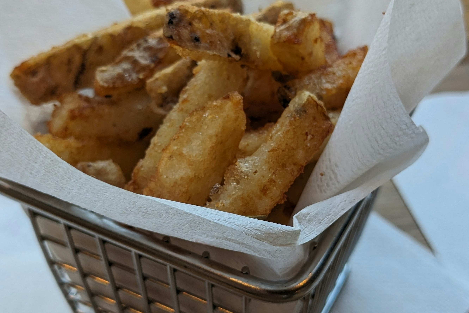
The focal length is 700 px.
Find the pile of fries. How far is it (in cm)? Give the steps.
Position in the image: (195, 95)
Edge pixels: (11, 76), (342, 106)
Size in the image = sqrt((342 - 11)^2 + (106 - 76)^2) = 332 px
Physical size: about 10.0 cm
Depth = focal length * physical size / size in the image = 700 * 10.0 / 332 = 21.1 cm
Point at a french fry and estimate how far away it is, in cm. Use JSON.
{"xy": [96, 52], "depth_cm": 22.1}
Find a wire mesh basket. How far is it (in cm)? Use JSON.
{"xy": [202, 290], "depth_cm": 19.9}
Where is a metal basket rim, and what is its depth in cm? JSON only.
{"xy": [179, 253], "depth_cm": 17.9}
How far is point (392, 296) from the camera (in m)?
0.266
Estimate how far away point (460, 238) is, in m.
0.292
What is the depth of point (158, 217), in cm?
17.1
